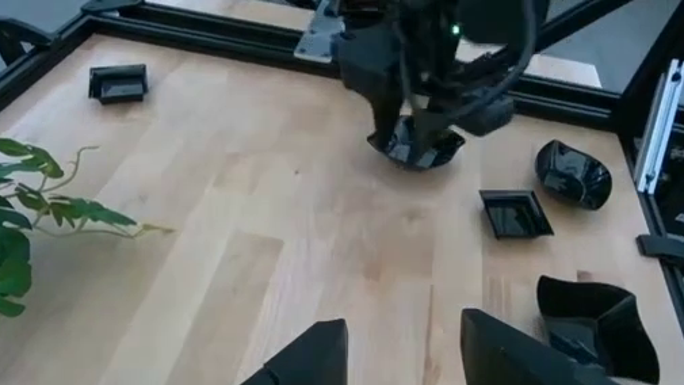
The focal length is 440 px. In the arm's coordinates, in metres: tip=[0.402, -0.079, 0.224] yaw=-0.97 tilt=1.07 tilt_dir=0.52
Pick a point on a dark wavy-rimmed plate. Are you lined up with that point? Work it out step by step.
Dark wavy-rimmed plate: at (417, 147)
Spot straight below the gripper: below the image
Offset right in the image ≈ 0.067 m
Offset up in the image ≈ 0.292 m
Image right, in the arm's axes = (cos(yaw), sin(yaw)) = (cos(-0.97), sin(-0.97)) = (0.565, -0.825)
Image up, in the arm's axes = (-sin(yaw), cos(yaw)) = (0.825, 0.565)
Move = offset right × image right + offset up × image up = 0.067 × (0.565, -0.825) + 0.292 × (0.825, 0.565) = (0.279, 0.110) m
New position = tip + move = (0.402, -0.079) + (0.279, 0.110) = (0.681, 0.031) m
Distance to move = √(0.279² + 0.110²) = 0.300 m
Lined up (within 0.02 m)? 0.300 ≥ 0.02, so no
